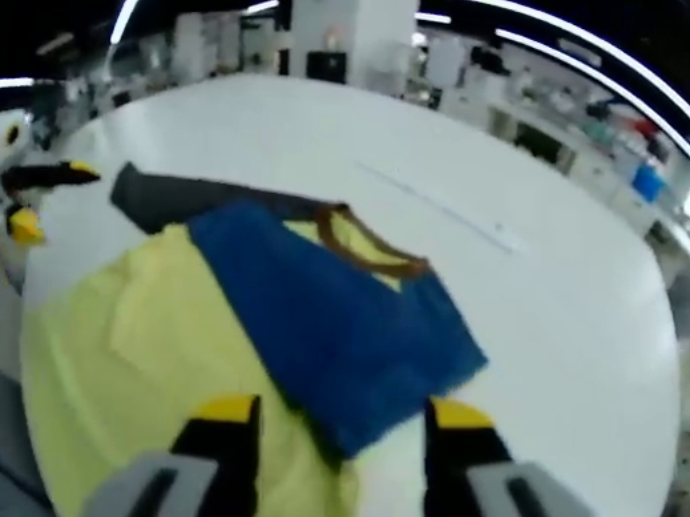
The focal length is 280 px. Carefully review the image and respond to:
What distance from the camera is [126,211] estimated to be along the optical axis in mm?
319

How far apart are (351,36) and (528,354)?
2.817 meters

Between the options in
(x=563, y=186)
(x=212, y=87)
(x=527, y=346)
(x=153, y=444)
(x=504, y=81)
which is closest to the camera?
(x=153, y=444)

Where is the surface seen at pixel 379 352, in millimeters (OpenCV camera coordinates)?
(27, 73, 206)

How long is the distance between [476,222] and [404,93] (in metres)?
3.101

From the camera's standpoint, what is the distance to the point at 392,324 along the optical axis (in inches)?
8.97

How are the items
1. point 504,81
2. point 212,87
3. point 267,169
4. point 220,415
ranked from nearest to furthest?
point 220,415 < point 267,169 < point 212,87 < point 504,81

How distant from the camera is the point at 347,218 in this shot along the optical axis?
326 mm

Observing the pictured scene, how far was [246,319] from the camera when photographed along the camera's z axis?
21.9cm

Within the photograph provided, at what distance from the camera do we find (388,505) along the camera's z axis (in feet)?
0.414

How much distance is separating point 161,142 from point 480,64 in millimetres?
4285

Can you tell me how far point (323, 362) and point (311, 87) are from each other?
3.848 ft

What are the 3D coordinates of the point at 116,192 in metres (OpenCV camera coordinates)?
(-0.392, -0.120, 0.352)

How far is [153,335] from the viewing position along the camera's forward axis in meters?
0.194

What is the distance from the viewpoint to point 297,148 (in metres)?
0.495

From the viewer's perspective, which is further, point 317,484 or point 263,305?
point 263,305

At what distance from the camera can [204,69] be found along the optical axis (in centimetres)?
420.3

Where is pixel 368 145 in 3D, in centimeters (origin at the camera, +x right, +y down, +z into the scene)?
(4.9, -23.0, 53.4)

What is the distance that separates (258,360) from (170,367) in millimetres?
74

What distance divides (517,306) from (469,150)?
19.20 inches

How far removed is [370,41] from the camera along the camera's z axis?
212.8 centimetres

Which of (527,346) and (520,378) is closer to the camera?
(520,378)

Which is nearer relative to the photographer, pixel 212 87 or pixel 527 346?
pixel 527 346
